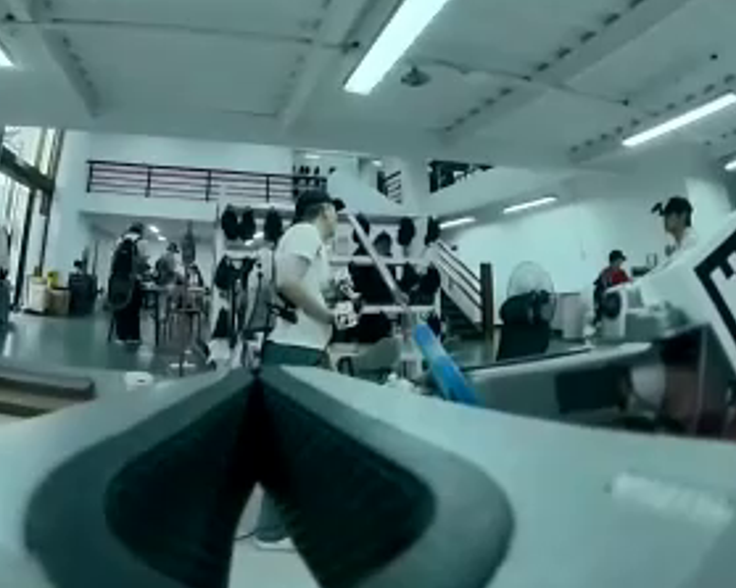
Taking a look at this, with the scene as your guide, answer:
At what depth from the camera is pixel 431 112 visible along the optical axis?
3.63m

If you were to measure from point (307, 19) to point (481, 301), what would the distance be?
5.08 m

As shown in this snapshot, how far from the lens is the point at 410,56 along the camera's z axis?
8.510 ft

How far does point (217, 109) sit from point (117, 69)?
3.537ft

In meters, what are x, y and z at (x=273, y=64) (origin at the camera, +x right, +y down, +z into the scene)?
(-0.630, -1.664, 2.530)

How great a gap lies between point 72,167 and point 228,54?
3.30 metres

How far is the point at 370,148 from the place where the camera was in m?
3.82

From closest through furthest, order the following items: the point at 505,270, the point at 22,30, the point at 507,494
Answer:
the point at 507,494, the point at 22,30, the point at 505,270

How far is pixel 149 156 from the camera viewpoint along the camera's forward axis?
13.784ft

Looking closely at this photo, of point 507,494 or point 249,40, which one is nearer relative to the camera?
point 507,494

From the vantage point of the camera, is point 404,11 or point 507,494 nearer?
point 507,494

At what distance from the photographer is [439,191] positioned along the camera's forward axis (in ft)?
19.16

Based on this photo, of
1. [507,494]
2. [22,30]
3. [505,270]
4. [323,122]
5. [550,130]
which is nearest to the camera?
[507,494]

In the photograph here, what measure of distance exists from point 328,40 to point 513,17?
1.21 meters

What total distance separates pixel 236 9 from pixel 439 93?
196.3 cm

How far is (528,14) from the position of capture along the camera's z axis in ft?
7.05

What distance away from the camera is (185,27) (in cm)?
190.8

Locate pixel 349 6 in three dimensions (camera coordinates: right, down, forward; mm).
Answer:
(-12, -1499, 1779)

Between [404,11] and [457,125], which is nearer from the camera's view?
[404,11]

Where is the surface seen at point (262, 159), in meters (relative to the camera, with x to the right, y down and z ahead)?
(-1.258, -1.630, 4.605)

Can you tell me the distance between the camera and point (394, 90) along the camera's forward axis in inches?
122.33

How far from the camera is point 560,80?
109.07 inches

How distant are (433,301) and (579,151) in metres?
2.77
